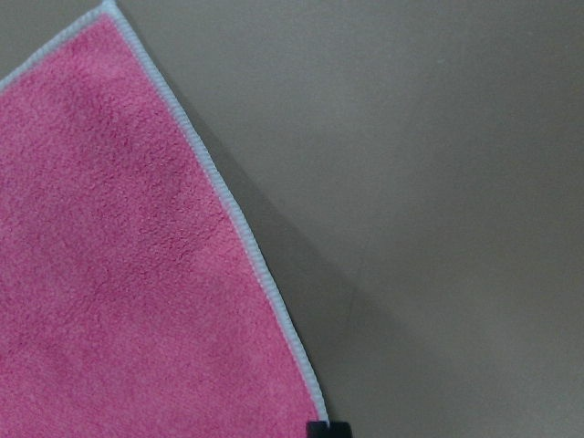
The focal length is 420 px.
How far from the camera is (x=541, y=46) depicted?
0.597 ft

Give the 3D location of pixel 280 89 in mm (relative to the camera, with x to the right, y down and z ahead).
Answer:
(-6, -61, 200)

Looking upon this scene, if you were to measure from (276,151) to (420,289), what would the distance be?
93mm

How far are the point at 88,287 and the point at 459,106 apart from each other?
0.644 feet

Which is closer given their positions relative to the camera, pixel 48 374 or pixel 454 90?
pixel 454 90

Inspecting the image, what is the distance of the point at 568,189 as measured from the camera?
182 mm

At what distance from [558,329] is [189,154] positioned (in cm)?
18.5

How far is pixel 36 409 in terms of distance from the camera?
0.21 meters

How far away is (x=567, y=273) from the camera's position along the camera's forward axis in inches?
7.20

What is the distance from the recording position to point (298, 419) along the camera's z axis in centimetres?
19.3

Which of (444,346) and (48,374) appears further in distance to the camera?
(48,374)

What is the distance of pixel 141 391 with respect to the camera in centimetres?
20.4

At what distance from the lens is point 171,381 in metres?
0.20

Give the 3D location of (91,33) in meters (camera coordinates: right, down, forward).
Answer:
(-0.101, -0.093, 0.211)

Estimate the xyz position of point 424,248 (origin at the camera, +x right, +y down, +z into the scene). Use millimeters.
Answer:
(60, 14, 192)

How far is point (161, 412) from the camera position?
0.20 metres

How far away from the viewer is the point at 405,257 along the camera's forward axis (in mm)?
193

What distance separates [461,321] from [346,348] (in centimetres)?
5.4

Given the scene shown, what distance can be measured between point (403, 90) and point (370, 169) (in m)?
0.04

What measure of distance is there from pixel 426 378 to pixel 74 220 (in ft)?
0.61

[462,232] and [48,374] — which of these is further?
[48,374]
